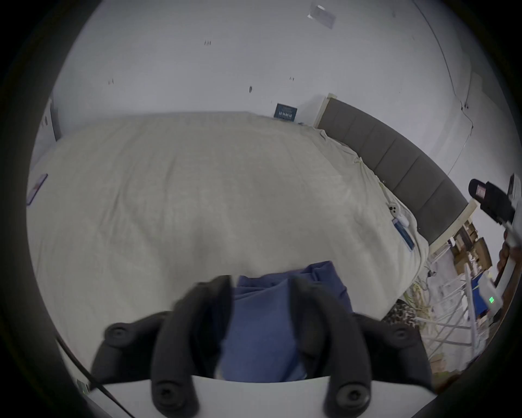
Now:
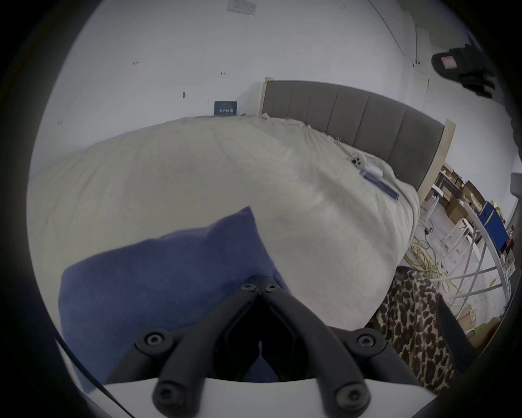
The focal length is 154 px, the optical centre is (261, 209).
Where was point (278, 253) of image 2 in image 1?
[341, 278]
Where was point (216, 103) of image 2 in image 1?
[278, 105]
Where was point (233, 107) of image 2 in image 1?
[292, 113]
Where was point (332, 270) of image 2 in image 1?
[364, 293]
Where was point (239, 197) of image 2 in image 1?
[321, 233]
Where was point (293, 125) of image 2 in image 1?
[348, 154]
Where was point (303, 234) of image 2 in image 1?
[353, 268]
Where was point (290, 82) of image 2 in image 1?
[353, 109]
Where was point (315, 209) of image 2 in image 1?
[361, 250]
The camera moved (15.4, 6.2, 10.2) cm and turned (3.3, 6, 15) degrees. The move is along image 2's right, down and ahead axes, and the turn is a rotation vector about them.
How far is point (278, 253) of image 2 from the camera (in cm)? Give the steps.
In image 1: (341, 278)
Lens distortion: too large to triangulate
Depth ≈ 18.9 cm
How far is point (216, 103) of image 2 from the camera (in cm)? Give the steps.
In image 1: (278, 105)
Lens distortion: too large to triangulate
Depth ≈ 91.6 cm
